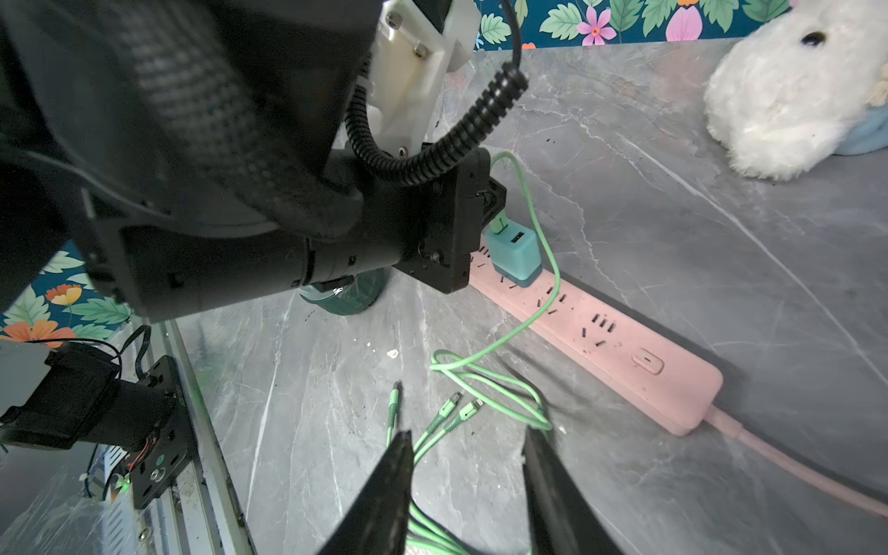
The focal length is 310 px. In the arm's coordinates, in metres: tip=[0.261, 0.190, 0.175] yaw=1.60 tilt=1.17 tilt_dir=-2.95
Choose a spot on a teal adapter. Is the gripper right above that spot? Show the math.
Teal adapter: pixel (513, 243)
Where the gripper would land: (546, 497)
Gap right in the image ≈ 0.013 m (measured parallel to the ground, though from here the point appears left of the landing spot)
Gap up in the image ≈ 0.147 m
Image right, in the arm's axes = (cos(yaw), sin(yaw)) = (cos(1.60), sin(1.60)) = (-0.029, 1.000)
Image up, in the arm's axes = (-sin(yaw), cos(yaw)) = (-1.000, -0.029)
Move = gap right × image right + gap up × image up = 0.013 × (-0.029, 1.000) + 0.147 × (-1.000, -0.029) = (-0.147, 0.009) m
New position = tip + move = (0.261, 0.190) + (-0.147, 0.009) = (0.114, 0.199) m
Length of the move = √((-0.147)² + 0.009²) = 0.147 m
Lined up (within 0.02 m)? 0.147 ≥ 0.02, so no
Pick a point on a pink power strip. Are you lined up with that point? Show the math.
Pink power strip: pixel (661, 378)
Where the gripper would land: (546, 497)
Gap right in the image ≈ 0.087 m
Gap up in the image ≈ 0.054 m
Image right, in the arm's axes = (cos(yaw), sin(yaw)) = (cos(1.60), sin(1.60)) = (-0.029, 1.000)
Image up, in the arm's axes = (-sin(yaw), cos(yaw)) = (-1.000, -0.029)
Move = gap right × image right + gap up × image up = 0.087 × (-0.029, 1.000) + 0.054 × (-1.000, -0.029) = (-0.057, 0.085) m
New position = tip + move = (0.261, 0.190) + (-0.057, 0.085) = (0.204, 0.275) m
Length of the move = √((-0.057)² + 0.085²) = 0.102 m
Lined up (within 0.02 m)? 0.102 ≥ 0.02, so no
